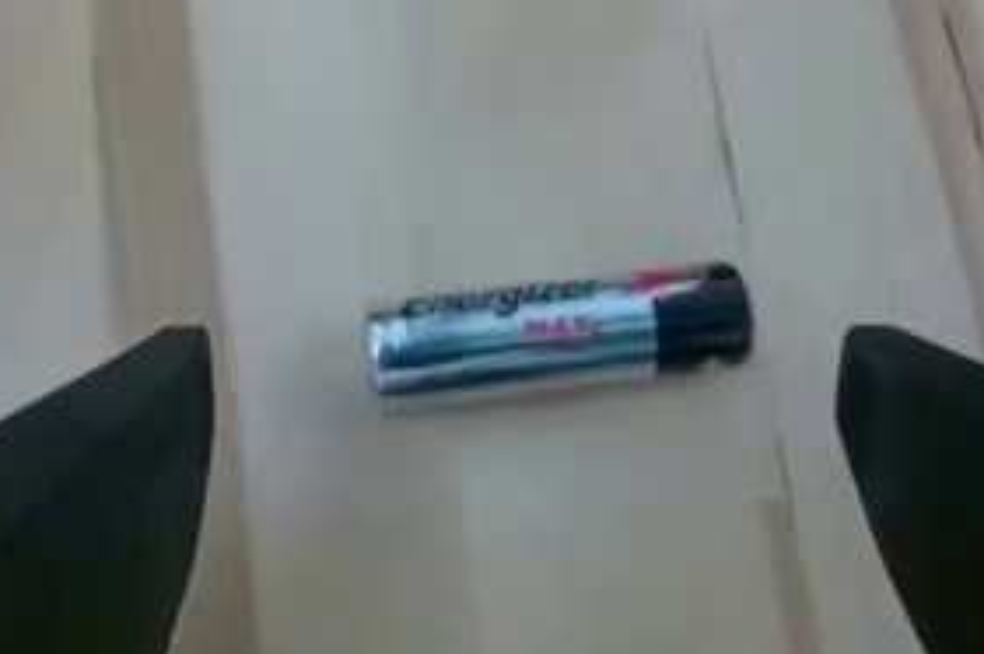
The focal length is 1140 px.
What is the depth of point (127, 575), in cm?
8.4
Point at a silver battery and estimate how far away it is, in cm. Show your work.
Pixel: (555, 330)
Endpoints: (370, 356), (752, 310)
Size in the image = √((752 − 370)² + (356 − 310)²) = 385 px
Real size ≈ 5.0 cm
Distance from the camera = focal length × real size / size in the image = 1140 × 5.0 / 385 = 14.8 cm
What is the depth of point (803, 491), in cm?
15.4
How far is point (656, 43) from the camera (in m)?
0.171
